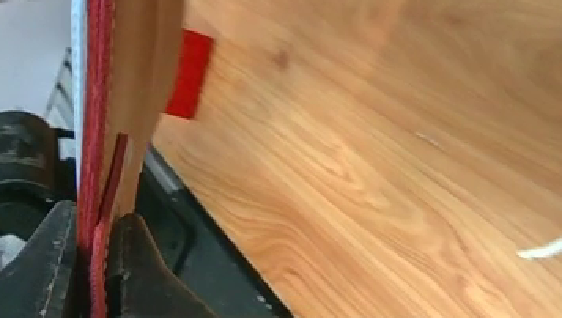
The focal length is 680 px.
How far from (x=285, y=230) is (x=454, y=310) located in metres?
0.119

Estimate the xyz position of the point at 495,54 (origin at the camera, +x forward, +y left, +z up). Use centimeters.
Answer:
(31.1, -8.8, 4.5)

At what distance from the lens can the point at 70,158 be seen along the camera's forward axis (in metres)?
0.508

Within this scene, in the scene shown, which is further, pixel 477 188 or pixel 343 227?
pixel 343 227

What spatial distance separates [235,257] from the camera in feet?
1.420

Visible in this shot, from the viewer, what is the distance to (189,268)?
47.2 centimetres

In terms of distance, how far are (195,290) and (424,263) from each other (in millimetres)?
189

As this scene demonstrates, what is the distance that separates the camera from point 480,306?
0.294 metres

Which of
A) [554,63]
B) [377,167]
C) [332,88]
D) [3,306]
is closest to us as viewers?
[3,306]

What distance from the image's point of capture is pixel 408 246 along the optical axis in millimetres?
328

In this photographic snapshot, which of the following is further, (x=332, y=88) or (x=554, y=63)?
(x=332, y=88)

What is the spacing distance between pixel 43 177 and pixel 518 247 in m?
0.306

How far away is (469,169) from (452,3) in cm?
8.0

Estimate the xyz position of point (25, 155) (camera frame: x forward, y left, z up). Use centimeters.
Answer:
(45.5, 18.0, 0.2)

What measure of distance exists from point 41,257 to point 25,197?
37.4cm

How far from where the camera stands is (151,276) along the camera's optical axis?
3.88 inches

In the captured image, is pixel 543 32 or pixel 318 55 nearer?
pixel 543 32

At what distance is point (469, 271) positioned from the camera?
300mm

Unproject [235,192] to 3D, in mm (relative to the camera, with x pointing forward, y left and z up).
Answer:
(446, 31, -22)

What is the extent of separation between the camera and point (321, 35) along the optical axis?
0.406 m

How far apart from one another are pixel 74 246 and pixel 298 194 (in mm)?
290

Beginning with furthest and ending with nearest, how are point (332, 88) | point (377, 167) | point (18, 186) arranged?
point (18, 186) → point (332, 88) → point (377, 167)

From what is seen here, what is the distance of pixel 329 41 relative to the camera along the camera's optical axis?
1.311 feet
